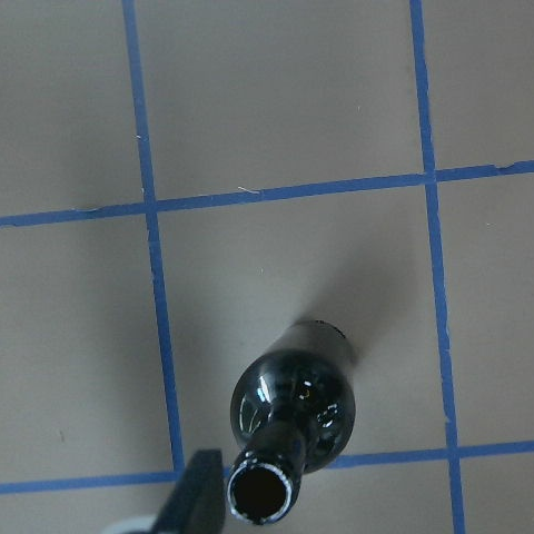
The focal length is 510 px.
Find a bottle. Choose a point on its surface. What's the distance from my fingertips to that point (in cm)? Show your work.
Where the fingertips would meet: at (377, 457), depth ≈ 16.0 cm
Bottle: at (293, 408), depth ≈ 26.9 cm
Forward = object depth − fingertip depth = 26.9 − 16.0 = 10.9 cm
Right of the fingertips ≈ -3.7 cm
Down from the fingertips ≈ 1.6 cm
Straight-line distance = √(forward² + right² + down²) = √(10.9² + (-3.7)² + 1.6²) = 11.6 cm
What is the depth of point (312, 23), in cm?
43.2
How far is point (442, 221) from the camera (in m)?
0.437
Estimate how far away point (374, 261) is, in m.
0.441
